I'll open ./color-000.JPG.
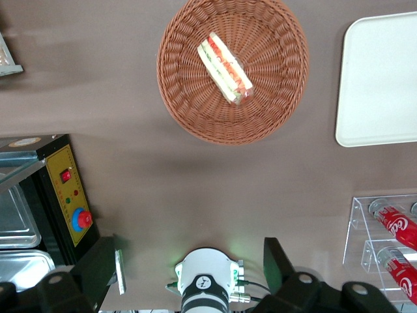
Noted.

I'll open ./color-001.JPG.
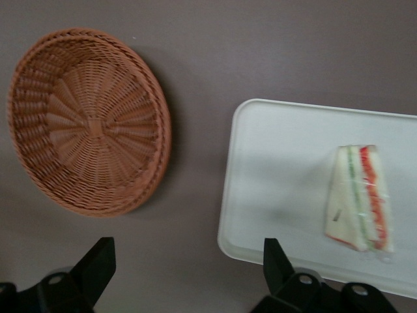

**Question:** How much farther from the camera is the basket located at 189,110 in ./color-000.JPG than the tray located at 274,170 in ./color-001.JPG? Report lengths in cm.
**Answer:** 15.8 cm.

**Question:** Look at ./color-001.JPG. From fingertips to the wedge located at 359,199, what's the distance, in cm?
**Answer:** 24.9 cm.

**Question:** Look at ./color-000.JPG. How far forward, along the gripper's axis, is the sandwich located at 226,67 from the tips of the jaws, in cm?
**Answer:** 31.4 cm.

